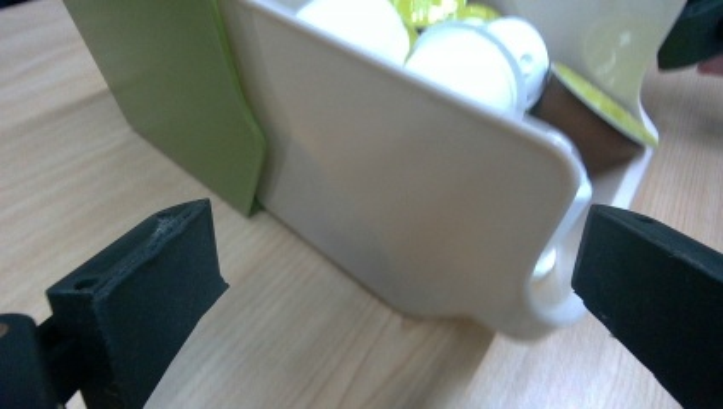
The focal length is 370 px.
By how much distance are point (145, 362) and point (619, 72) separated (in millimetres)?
202

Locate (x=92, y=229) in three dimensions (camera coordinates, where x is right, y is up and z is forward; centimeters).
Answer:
(-13.9, -1.3, 19.0)

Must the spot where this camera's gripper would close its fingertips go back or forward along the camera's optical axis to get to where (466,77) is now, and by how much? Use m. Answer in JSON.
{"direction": "forward", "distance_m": 0.023}

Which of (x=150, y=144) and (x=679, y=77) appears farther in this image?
(x=679, y=77)

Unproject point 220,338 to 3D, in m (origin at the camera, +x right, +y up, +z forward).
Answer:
(-0.059, -0.056, 0.156)

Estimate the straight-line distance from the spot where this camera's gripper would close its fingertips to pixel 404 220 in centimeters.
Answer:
0.7

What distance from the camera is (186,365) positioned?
0.148 m

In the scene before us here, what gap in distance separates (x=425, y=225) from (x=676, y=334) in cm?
6.3

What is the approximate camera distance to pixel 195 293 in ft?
0.267

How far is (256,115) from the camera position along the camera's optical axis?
135 mm

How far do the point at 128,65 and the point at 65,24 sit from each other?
24.9 centimetres

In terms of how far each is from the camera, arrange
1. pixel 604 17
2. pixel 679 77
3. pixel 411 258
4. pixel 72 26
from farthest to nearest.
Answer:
pixel 72 26
pixel 679 77
pixel 604 17
pixel 411 258

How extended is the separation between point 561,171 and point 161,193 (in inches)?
8.00

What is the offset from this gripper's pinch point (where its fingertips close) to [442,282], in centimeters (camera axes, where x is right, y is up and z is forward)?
(1.8, -1.9, 1.3)

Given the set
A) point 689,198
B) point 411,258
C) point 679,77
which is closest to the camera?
point 411,258

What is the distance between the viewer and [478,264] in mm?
108

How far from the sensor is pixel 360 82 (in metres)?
0.092

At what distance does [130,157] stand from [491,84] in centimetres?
21.0

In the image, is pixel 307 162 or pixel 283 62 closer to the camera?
pixel 283 62

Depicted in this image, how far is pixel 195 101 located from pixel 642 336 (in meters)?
0.160

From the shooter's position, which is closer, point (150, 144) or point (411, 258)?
point (411, 258)

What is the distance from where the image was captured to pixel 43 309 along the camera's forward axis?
6.33 inches

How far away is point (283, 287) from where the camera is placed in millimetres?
172

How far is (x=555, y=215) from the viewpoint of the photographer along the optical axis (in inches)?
3.16

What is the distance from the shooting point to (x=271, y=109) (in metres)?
0.127

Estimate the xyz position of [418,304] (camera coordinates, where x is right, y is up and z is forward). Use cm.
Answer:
(2.3, -4.0, 14.8)

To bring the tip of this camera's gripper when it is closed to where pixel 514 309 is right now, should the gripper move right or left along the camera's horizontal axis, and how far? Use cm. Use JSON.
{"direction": "right", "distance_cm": 3.6}
